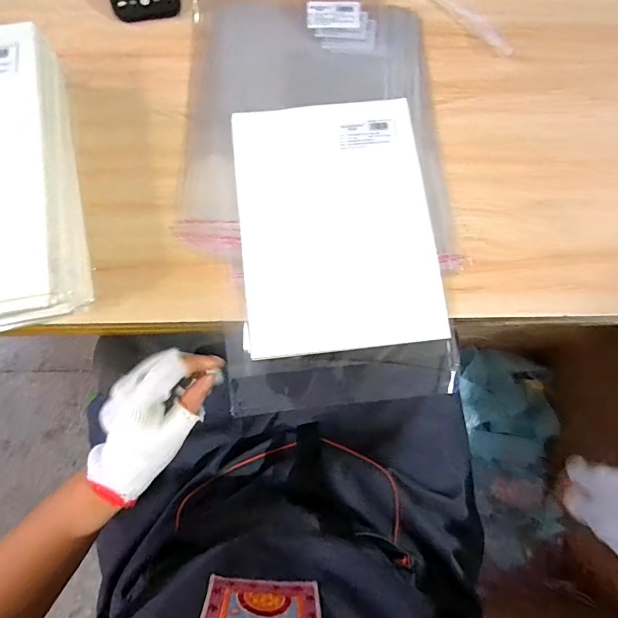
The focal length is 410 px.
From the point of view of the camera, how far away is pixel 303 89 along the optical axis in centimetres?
44.9

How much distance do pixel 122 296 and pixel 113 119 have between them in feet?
0.658

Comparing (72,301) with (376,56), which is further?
(376,56)

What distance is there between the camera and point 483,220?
0.419 m

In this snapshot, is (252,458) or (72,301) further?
(252,458)

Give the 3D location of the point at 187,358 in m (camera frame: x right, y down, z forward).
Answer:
(-0.107, 0.044, 0.363)

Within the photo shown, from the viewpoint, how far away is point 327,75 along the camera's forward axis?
0.454m

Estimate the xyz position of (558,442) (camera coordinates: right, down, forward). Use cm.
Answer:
(61.9, 33.2, 102.6)

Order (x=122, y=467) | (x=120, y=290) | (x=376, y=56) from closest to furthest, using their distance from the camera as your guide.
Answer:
(x=122, y=467)
(x=120, y=290)
(x=376, y=56)

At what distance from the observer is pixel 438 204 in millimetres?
421

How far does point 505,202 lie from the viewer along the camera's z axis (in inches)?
16.62

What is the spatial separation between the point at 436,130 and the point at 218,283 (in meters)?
0.282

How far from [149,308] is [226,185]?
146mm

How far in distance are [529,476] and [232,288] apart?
976mm

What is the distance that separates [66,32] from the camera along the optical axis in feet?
1.522

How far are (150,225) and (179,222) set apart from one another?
3.0 cm

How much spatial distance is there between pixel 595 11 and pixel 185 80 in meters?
0.485

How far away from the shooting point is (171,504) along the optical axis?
0.473 metres

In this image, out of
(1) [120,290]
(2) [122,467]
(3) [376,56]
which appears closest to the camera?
(2) [122,467]

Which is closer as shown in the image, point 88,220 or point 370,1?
point 88,220

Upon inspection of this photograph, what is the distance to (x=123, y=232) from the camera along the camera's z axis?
415mm

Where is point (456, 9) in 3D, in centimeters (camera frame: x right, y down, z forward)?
(17.0, -34.6, 47.7)

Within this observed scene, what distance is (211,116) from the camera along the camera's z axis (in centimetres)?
44.2
